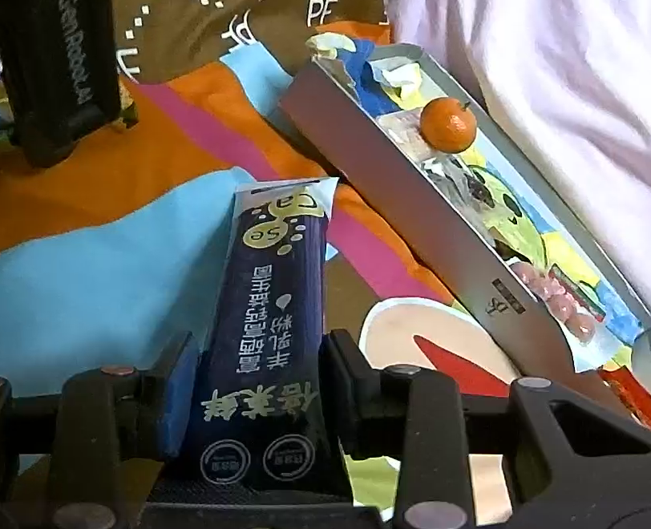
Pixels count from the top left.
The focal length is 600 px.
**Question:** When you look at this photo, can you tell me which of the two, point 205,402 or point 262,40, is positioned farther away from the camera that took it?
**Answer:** point 262,40

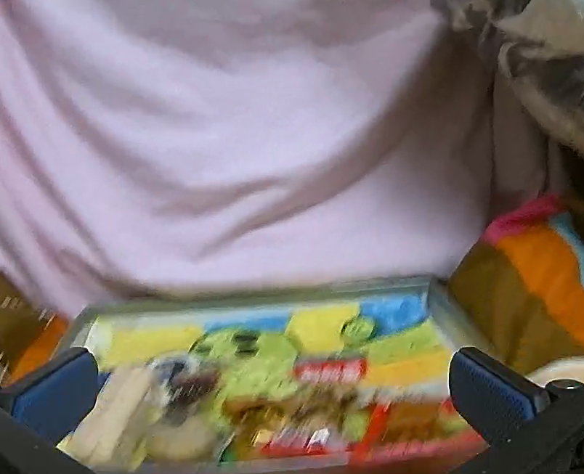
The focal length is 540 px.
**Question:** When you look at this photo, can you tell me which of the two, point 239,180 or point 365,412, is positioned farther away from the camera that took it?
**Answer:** point 239,180

